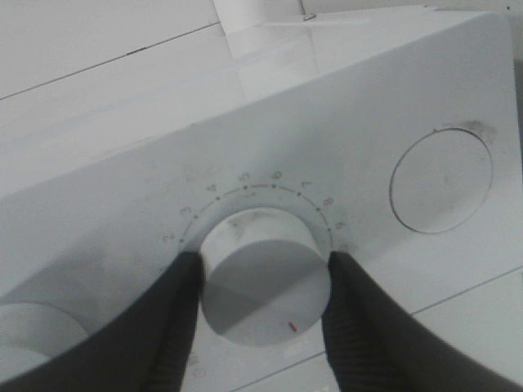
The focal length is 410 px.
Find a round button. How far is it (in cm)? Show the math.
Position in the image: (441, 180)
Endpoints: (400, 221), (481, 140)
Size in the image = sqrt((481 - 400)**2 + (221 - 140)**2) = 115 px
Real size ~ 3.4 cm
Distance from the camera = focal length * real size / size in the image = 410 * 3.4 / 115 = 12.1 cm
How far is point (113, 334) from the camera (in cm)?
7.6
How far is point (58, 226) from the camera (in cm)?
11.0
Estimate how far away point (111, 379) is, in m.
0.06
